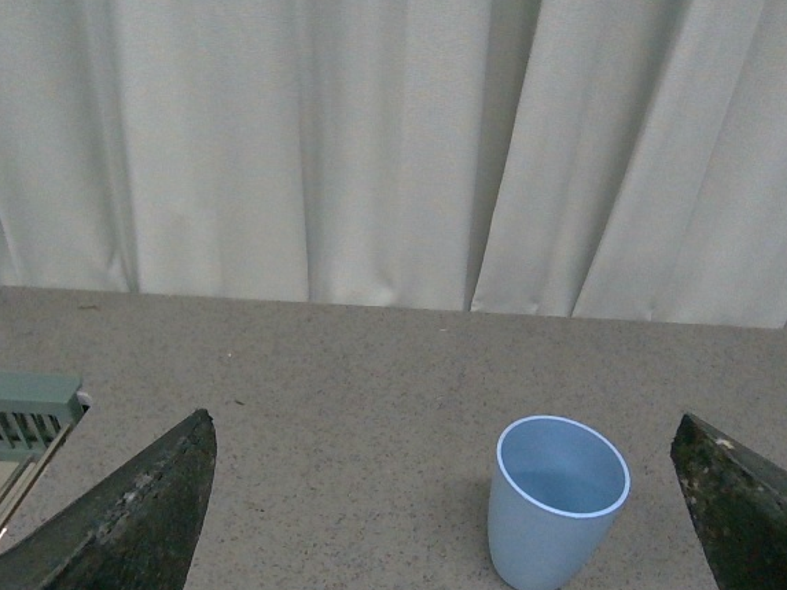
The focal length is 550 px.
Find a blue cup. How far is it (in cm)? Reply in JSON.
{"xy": [562, 480], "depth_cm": 37.8}
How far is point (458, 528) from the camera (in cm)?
40.5
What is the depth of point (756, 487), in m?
0.078
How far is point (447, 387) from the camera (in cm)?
54.3
